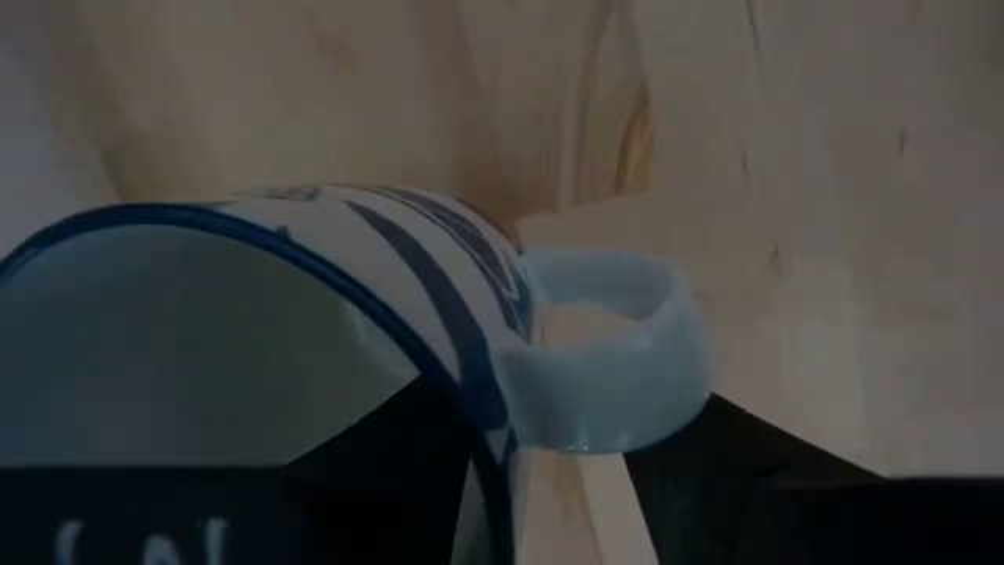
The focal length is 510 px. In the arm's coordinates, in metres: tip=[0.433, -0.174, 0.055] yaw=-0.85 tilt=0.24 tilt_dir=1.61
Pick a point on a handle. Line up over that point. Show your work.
Handle: pixel (604, 394)
Where the gripper would land: (552, 376)
Gap right in the image ≈ 0.011 m
Gap up in the image ≈ 0.006 m (measured parallel to the ground, though from here the point appears below the landing spot)
Image right, in the arm's axes = (cos(yaw), sin(yaw)) = (cos(-0.85), sin(-0.85)) = (0.660, -0.751)
Image up, in the arm's axes = (-sin(yaw), cos(yaw)) = (0.751, 0.660)
Move = gap right × image right + gap up × image up = 0.011 × (0.660, -0.751) + 0.006 × (0.751, 0.660) = (0.012, -0.004) m
Goal = tip + move = (0.433, -0.174) + (0.012, -0.004) = (0.445, -0.178) m
Length of the move = √(0.012² + (-0.004)²) = 0.013 m
Already lined up (within 0.02 m)? 0.013 < 0.02, so yes
